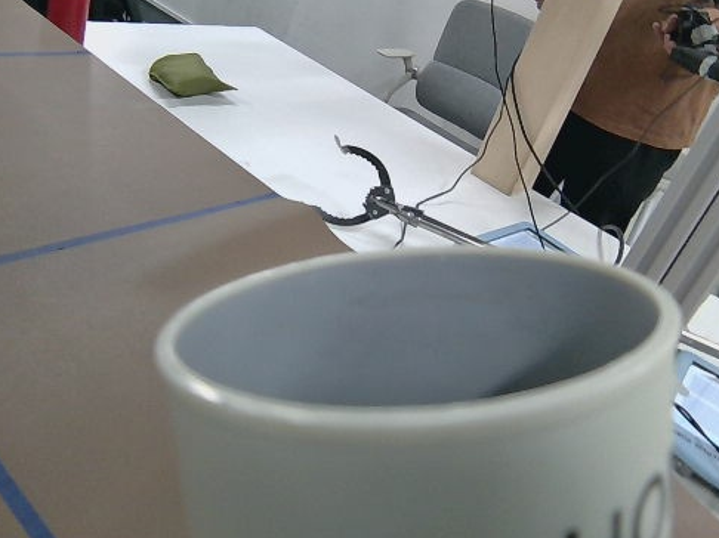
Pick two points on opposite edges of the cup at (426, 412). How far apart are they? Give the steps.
Physical size ≈ 7.4 cm
Opposite edges: (172, 412), (670, 412)
Apparent size = 670 - 172 = 498 px
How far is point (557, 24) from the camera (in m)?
1.16
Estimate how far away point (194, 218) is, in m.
0.69
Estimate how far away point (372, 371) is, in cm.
15.3
